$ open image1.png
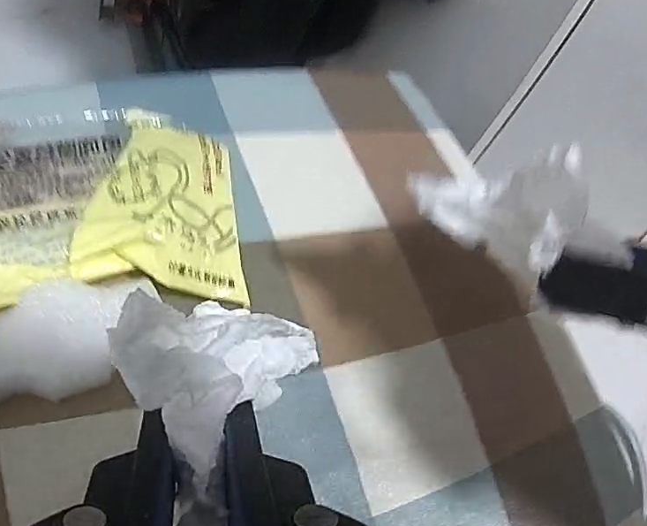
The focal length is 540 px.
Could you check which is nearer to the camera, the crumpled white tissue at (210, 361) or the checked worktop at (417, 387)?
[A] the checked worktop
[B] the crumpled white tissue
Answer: [B] the crumpled white tissue
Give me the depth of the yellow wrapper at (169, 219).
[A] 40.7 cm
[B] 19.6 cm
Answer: [B] 19.6 cm
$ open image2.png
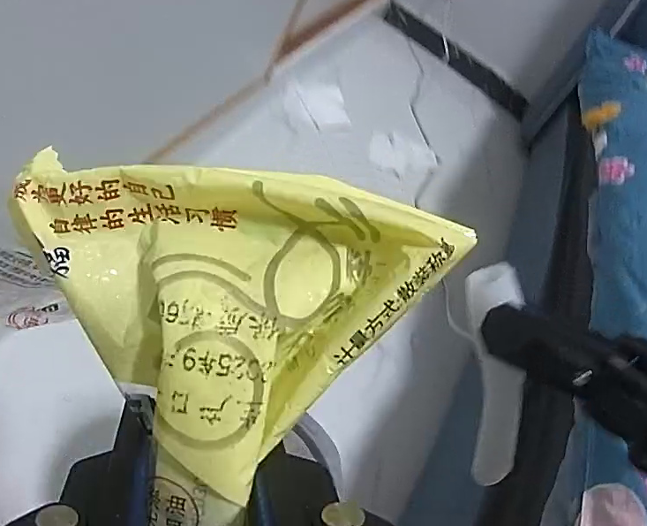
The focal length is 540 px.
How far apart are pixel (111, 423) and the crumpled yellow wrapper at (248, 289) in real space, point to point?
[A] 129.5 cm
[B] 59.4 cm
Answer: [B] 59.4 cm
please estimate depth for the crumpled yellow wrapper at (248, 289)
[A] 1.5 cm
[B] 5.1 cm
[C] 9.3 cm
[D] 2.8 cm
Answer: [C] 9.3 cm
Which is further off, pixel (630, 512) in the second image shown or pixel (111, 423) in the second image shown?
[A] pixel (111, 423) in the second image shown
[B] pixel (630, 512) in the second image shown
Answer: [A] pixel (111, 423) in the second image shown
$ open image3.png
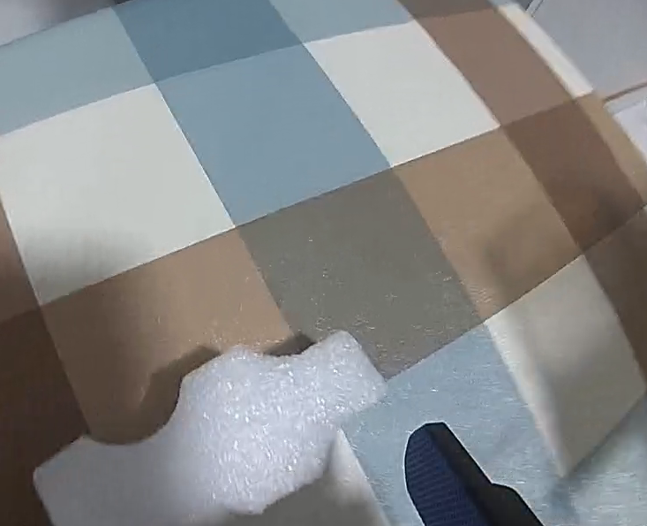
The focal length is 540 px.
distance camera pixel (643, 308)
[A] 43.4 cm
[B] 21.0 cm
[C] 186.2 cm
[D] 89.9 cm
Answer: [B] 21.0 cm
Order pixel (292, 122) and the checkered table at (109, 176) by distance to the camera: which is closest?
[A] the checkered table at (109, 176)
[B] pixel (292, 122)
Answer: [A] the checkered table at (109, 176)
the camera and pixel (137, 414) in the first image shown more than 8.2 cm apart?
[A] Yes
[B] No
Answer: [A] Yes
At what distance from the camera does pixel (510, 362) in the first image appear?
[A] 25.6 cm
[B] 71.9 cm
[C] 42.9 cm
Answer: [A] 25.6 cm
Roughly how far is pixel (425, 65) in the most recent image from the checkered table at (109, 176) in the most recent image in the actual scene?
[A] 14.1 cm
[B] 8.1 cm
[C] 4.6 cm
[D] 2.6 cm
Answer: [A] 14.1 cm
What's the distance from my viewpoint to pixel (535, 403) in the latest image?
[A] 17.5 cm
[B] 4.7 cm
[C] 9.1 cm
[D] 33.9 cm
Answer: [A] 17.5 cm
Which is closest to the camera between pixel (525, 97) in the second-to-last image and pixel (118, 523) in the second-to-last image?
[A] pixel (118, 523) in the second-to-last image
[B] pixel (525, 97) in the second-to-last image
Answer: [A] pixel (118, 523) in the second-to-last image
